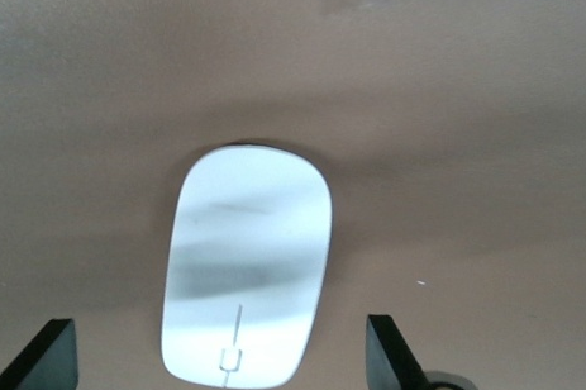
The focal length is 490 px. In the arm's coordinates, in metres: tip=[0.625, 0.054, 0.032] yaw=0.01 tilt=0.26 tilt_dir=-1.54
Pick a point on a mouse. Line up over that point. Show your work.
Mouse: at (252, 227)
Going straight down, the gripper lands at: (227, 273)
Error right in the picture ≈ 0.010 m
Error up in the picture ≈ 0.020 m
Picture right, in the arm's axes = (cos(yaw), sin(yaw)) = (cos(0.01), sin(0.01)) = (1.000, 0.010)
Picture up, in the arm's axes = (-sin(yaw), cos(yaw)) = (-0.010, 1.000)
Move = error right × picture right + error up × picture up = 0.010 × (1.000, 0.010) + 0.020 × (-0.010, 1.000) = (0.010, 0.020) m
New position = tip + move = (0.625, 0.054) + (0.010, 0.020) = (0.635, 0.074) m
Length of the move = √(0.010² + 0.020²) = 0.022 m
Lined up already (within 0.02 m)? 0.022 ≥ 0.02, so no
